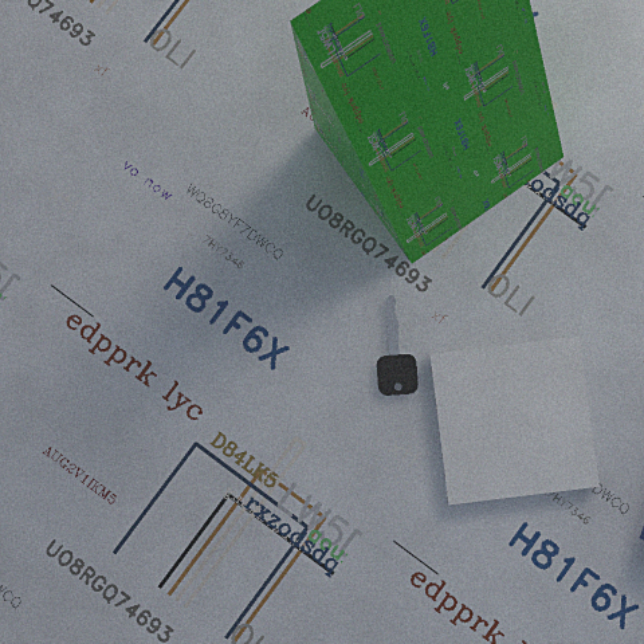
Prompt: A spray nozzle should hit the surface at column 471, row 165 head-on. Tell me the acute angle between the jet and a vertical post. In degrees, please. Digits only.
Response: 58

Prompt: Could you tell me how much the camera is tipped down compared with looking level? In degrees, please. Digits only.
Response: 85

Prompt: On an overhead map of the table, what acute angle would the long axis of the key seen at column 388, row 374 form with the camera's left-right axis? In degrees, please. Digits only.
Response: 86

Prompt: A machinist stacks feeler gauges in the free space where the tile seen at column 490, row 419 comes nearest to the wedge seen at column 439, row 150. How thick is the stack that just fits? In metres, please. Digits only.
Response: 0.05

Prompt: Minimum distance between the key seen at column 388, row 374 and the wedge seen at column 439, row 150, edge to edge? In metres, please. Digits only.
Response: 0.02

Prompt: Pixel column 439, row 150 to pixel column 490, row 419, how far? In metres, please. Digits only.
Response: 0.14

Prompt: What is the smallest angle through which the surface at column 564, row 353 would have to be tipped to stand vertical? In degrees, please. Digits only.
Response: 90

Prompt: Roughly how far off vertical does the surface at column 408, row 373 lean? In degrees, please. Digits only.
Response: 90

